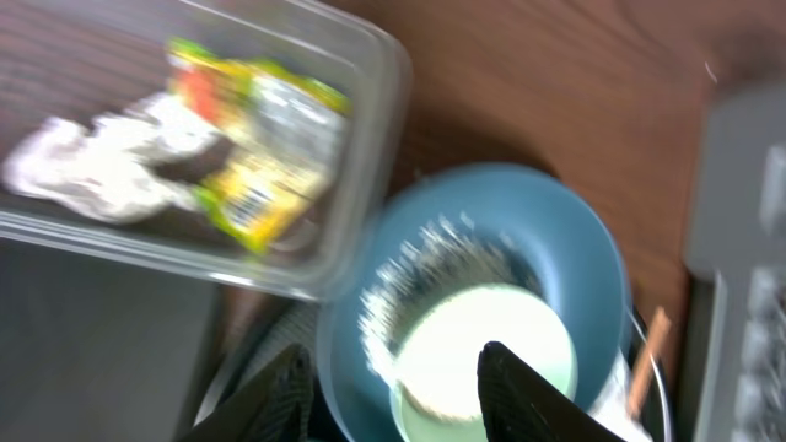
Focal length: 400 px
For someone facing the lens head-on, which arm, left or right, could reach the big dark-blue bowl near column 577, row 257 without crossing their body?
Left
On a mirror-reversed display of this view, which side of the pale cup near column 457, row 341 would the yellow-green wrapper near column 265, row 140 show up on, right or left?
Right
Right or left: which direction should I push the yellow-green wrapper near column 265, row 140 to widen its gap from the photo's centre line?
Left
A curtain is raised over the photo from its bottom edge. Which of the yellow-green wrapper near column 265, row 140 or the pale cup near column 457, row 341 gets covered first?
The pale cup
